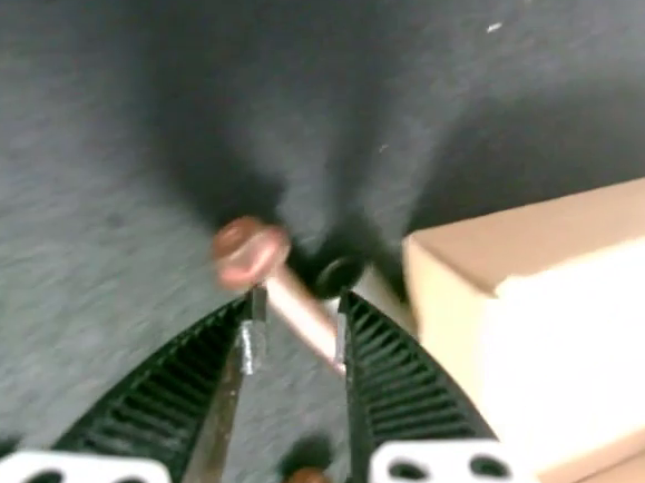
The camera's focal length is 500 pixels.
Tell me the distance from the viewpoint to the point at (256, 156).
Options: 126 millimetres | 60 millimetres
126 millimetres
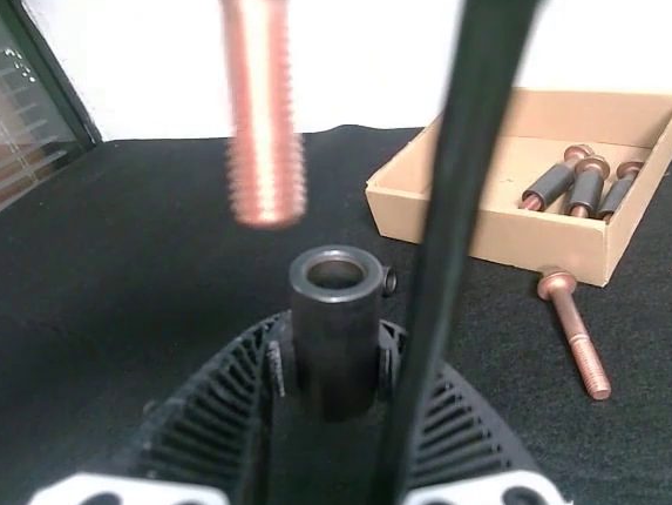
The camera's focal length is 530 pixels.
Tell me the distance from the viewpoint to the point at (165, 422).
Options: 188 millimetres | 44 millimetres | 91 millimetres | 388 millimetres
91 millimetres
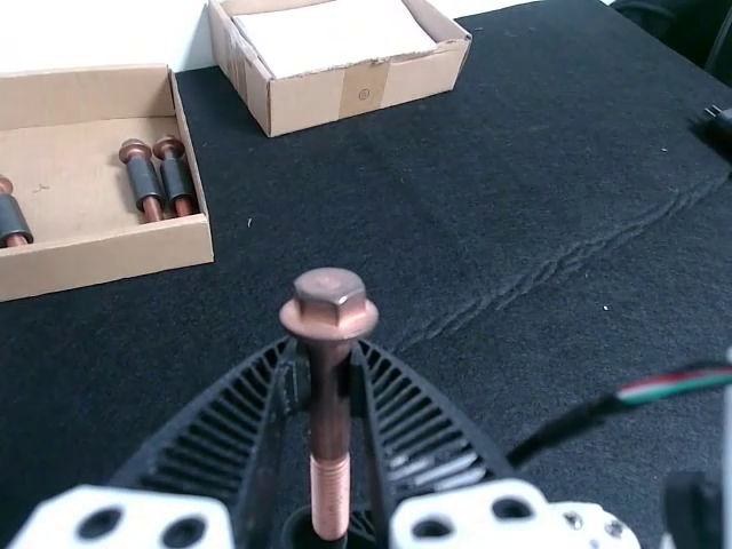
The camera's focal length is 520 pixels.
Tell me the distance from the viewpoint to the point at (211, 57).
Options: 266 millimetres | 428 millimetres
428 millimetres
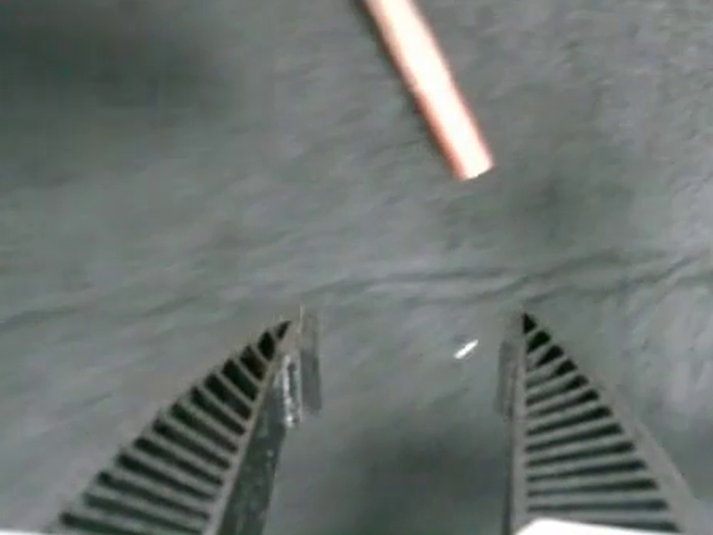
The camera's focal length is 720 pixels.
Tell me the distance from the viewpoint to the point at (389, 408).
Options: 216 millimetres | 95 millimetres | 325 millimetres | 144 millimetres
216 millimetres
